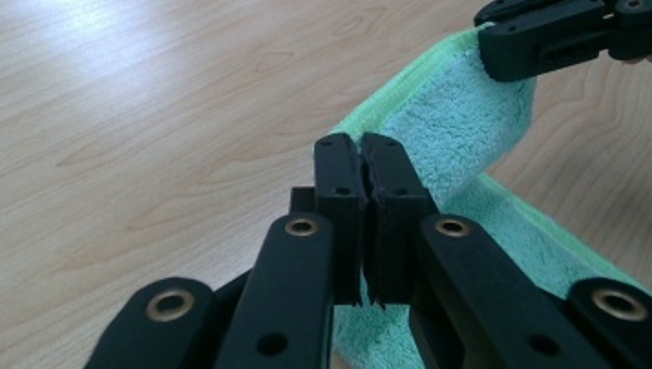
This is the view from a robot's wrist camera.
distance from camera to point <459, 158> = 13.0 centimeters
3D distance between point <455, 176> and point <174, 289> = 9.7 centimeters
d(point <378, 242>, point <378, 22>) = 26.1 centimeters
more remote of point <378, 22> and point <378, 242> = Point <378, 22>
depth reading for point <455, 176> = 13.0 centimeters
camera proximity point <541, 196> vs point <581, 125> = Point <541, 196>
